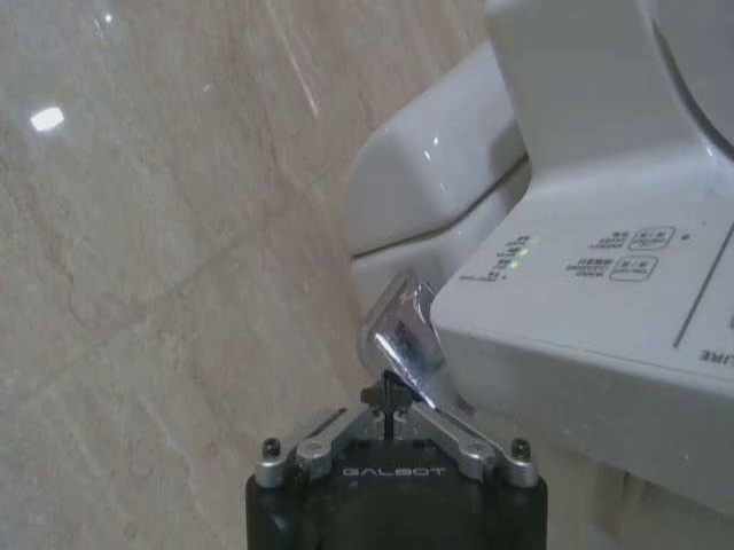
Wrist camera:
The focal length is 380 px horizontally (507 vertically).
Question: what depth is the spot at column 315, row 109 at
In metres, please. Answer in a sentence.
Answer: From the viewpoint of this photo, the spot at column 315, row 109 is 0.346 metres away.

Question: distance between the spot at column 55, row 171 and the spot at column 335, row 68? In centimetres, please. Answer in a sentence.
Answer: Measured point to point, the spot at column 55, row 171 and the spot at column 335, row 68 are 23.3 centimetres apart.

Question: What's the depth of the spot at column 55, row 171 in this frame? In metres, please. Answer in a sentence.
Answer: From where the picture was taken, the spot at column 55, row 171 is about 0.251 metres away.

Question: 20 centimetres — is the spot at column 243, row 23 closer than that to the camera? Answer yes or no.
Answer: No

